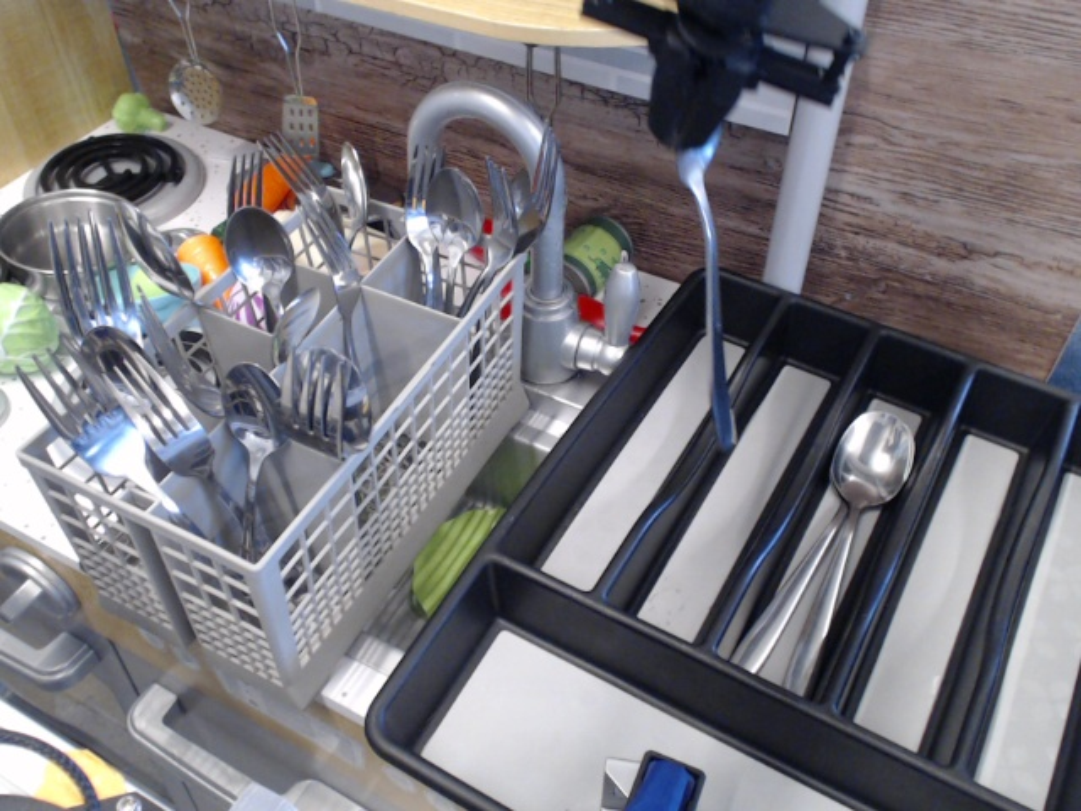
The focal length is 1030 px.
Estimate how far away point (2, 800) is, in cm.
25.3
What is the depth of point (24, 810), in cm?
25.1
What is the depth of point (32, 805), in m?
0.25
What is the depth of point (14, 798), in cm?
25.3
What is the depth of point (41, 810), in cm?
25.1
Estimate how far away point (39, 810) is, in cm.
25.1
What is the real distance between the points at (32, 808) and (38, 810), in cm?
0.1
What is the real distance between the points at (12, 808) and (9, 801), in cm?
0.2
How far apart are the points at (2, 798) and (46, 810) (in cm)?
1.2
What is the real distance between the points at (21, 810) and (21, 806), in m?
0.001
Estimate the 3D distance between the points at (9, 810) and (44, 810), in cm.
0.9
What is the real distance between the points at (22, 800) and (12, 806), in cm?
0.3
